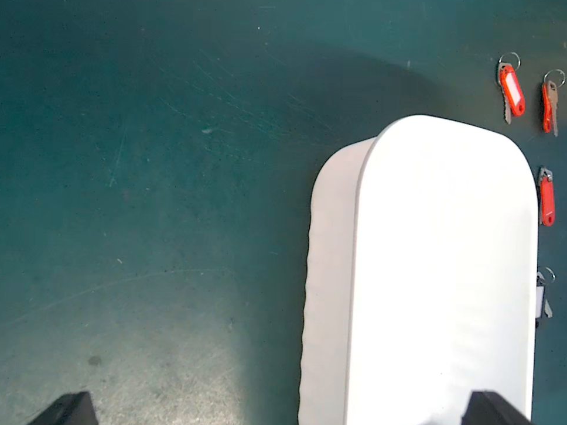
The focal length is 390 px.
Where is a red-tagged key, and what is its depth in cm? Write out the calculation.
Pixel: (546, 189)
Endpoints: (544, 167), (548, 225)
Size in the image = sqrt((548 - 544)^2 + (225 - 167)^2) = 58 px
Physical size: about 5.4 cm
Distance from the camera = focal length * physical size / size in the image = 390 * 5.4 / 58 = 36.3 cm
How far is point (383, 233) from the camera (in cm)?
28.4
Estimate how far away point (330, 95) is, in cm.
26.5
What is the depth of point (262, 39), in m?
0.24
